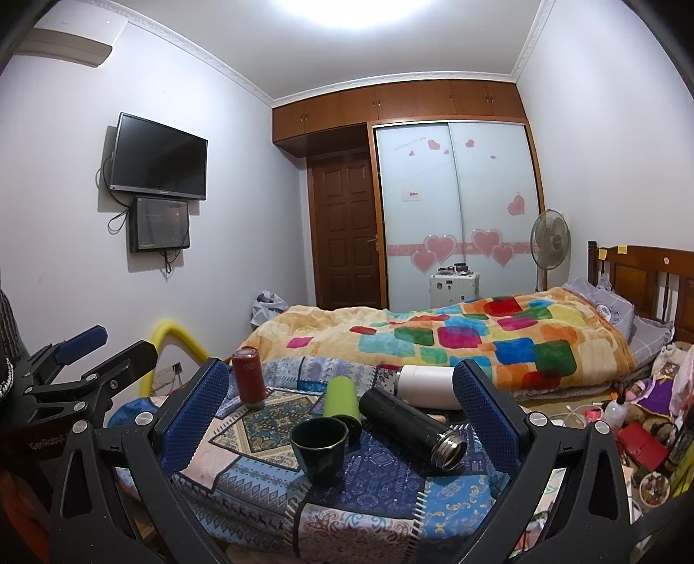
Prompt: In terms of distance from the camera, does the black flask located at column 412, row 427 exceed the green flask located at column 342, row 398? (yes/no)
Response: no

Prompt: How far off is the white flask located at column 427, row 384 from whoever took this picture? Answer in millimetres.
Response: 446 millimetres

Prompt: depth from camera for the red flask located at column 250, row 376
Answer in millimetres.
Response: 499 millimetres

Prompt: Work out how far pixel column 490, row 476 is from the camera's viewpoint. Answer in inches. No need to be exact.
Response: 10 inches

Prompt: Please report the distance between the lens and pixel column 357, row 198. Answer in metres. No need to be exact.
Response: 2.91 metres

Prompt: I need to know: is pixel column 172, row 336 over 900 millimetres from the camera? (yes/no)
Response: yes

